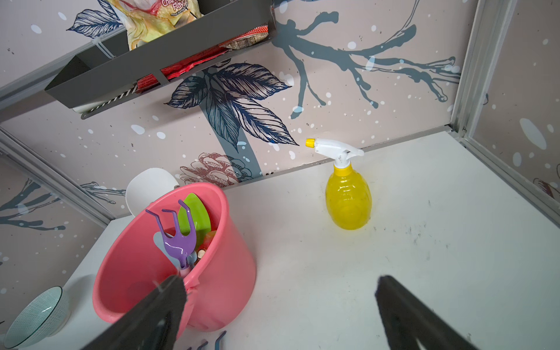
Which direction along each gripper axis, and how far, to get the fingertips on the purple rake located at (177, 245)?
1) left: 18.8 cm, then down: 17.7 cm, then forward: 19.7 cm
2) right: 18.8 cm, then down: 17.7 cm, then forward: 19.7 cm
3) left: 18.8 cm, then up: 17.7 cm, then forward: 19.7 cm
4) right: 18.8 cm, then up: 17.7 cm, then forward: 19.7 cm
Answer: 1
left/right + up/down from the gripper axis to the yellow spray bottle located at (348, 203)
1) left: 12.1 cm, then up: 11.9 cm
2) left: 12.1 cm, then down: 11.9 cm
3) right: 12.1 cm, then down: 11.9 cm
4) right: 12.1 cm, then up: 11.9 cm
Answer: 3
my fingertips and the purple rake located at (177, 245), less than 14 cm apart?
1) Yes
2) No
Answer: 2
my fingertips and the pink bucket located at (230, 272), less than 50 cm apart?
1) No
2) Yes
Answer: 2
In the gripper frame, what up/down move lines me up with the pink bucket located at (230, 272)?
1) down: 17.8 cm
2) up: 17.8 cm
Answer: 1
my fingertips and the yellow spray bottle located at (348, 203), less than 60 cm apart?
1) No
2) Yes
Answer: 2
